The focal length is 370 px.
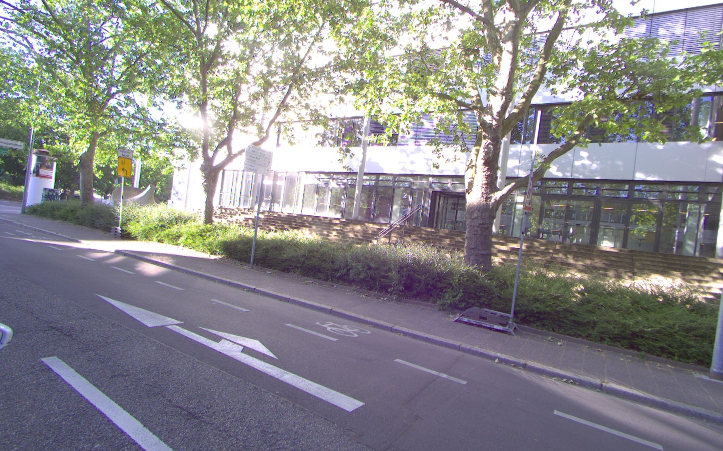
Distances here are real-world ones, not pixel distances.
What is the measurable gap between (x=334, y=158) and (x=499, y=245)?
14442mm

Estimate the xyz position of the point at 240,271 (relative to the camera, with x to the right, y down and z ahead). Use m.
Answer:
(-3.46, 1.28, 10.71)

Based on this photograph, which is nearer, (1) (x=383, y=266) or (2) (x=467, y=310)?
(2) (x=467, y=310)

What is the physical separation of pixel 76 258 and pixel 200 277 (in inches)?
130

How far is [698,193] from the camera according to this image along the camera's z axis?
16269 millimetres

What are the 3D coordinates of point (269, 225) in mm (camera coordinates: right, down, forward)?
(-5228, 15, 21344)

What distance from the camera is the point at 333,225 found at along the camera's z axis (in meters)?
20.2

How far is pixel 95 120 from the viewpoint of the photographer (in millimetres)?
17654

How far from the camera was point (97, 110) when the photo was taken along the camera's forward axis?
1803cm

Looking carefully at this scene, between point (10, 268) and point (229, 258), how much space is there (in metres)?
5.65

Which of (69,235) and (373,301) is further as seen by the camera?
(69,235)

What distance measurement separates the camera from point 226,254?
1238cm

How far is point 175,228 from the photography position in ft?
47.3

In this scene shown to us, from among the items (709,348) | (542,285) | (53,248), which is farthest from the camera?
(53,248)

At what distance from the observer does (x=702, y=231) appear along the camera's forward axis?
54.3 feet

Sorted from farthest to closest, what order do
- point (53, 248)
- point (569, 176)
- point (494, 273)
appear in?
point (569, 176) > point (53, 248) > point (494, 273)

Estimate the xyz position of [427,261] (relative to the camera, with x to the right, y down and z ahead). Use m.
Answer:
(1.62, 0.85, 9.06)

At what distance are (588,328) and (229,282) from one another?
7.80 metres

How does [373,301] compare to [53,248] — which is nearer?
[373,301]

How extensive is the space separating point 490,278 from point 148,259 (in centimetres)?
958

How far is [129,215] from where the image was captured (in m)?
15.8

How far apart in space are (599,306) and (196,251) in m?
12.0

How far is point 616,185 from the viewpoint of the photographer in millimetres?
21280
